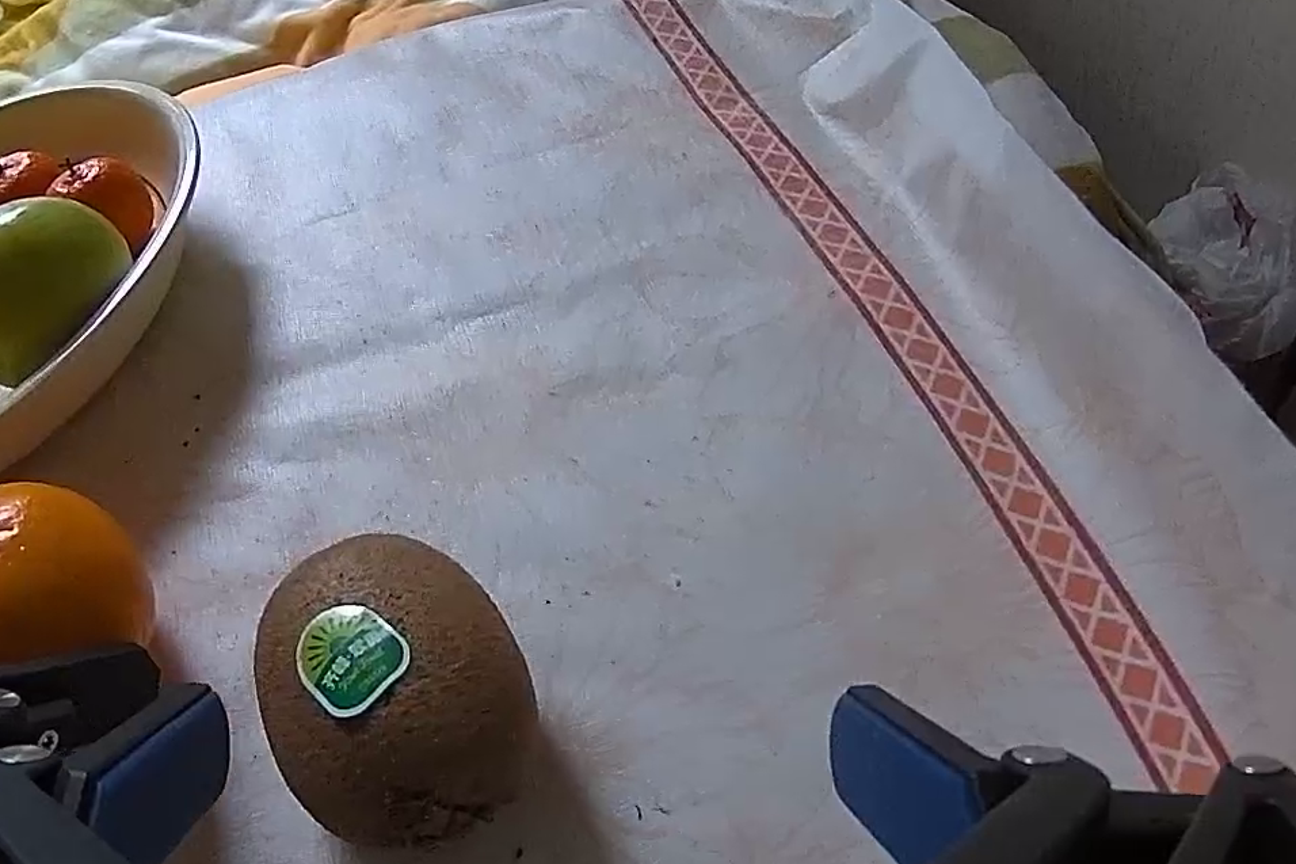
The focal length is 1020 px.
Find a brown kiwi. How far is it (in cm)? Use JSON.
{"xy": [427, 758], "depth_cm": 16.2}
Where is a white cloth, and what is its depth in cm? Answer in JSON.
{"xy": [698, 311], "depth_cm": 26.2}
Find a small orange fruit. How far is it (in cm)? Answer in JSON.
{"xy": [21, 574], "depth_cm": 18.4}
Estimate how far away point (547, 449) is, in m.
0.241
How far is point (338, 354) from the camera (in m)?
0.273
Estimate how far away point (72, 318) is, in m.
0.247
